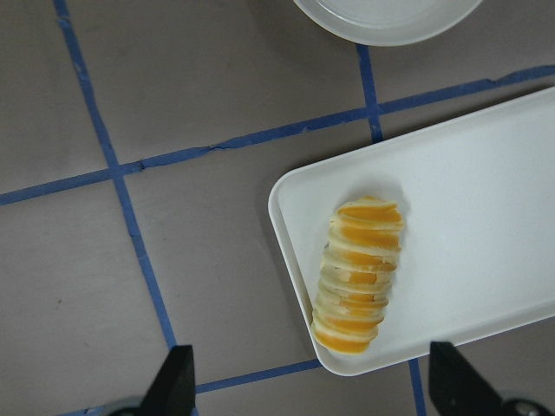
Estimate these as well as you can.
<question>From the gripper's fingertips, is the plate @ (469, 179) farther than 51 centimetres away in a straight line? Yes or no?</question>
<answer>no</answer>
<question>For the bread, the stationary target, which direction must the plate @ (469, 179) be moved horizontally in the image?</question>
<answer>left</answer>
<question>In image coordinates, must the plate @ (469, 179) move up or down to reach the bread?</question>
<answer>down</answer>
